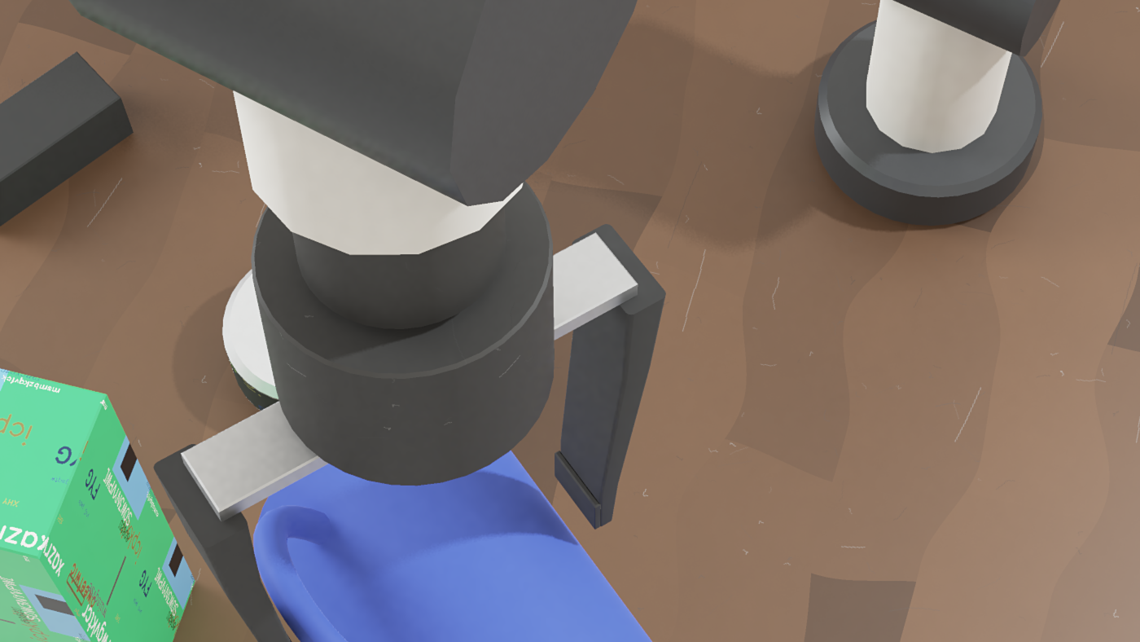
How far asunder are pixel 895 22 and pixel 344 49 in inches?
25.47

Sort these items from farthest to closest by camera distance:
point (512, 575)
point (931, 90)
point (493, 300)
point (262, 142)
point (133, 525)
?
1. point (931, 90)
2. point (133, 525)
3. point (512, 575)
4. point (493, 300)
5. point (262, 142)

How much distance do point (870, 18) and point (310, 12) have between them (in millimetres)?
794

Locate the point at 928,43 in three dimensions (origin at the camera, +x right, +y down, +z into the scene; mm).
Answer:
(163, -126, 998)

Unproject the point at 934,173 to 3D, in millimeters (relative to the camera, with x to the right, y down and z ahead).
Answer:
(177, -71, 1068)

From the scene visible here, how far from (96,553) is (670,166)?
0.380m

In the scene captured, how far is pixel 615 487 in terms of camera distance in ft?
2.173

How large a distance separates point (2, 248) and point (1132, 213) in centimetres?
56.3

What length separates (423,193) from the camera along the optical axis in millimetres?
455

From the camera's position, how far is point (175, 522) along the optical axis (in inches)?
40.52

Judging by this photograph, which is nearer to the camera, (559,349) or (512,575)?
(512,575)

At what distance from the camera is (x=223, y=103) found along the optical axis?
3.736 ft

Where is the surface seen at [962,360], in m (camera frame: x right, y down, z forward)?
(0.189, 0.019, 1.059)

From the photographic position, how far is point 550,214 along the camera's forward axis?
1103mm

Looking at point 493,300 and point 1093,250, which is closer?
point 493,300

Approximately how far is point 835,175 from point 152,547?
0.387 meters

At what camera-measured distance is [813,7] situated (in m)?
1.159

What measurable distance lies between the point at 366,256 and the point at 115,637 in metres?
0.480

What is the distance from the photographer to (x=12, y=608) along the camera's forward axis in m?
0.877

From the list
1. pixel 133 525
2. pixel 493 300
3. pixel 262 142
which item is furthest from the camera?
pixel 133 525

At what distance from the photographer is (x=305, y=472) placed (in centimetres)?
55.3

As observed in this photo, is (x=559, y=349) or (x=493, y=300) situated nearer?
(x=493, y=300)

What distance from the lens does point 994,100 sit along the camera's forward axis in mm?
1059
